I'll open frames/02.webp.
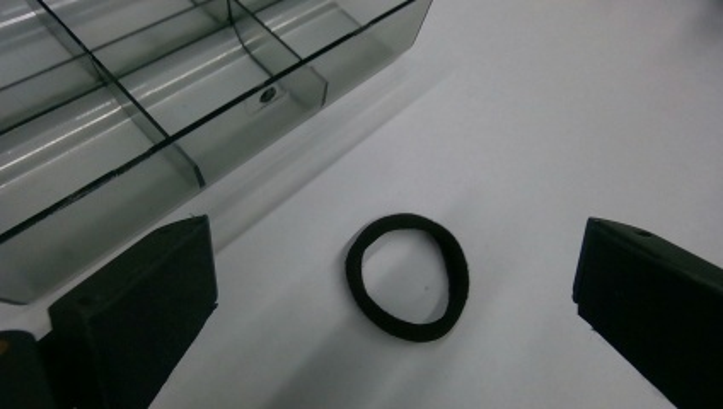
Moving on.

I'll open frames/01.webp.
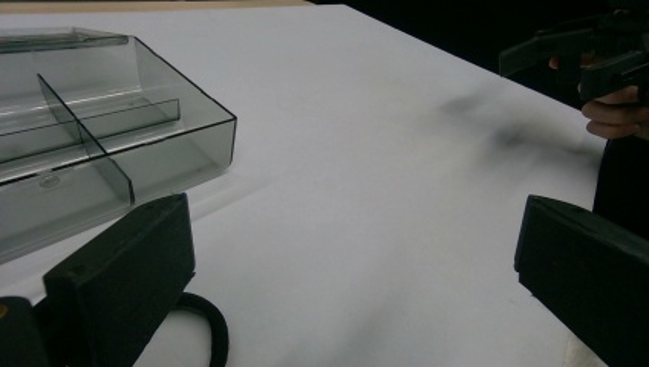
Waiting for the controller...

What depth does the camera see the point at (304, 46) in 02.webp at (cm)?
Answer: It's roughly 18.2 centimetres from the lens.
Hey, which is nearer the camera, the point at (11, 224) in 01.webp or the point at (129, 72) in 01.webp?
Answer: That would be the point at (11, 224) in 01.webp.
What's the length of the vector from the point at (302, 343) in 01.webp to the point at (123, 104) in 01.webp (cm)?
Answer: About 21.1 centimetres apart.
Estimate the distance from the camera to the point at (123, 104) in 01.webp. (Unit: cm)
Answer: Looks like 24.3 centimetres.
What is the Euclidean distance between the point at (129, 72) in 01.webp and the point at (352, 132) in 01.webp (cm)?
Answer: Estimated: 18.3 centimetres.
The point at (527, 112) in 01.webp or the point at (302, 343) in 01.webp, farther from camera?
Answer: The point at (527, 112) in 01.webp.
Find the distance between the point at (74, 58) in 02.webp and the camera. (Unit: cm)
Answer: Around 15.2 centimetres.
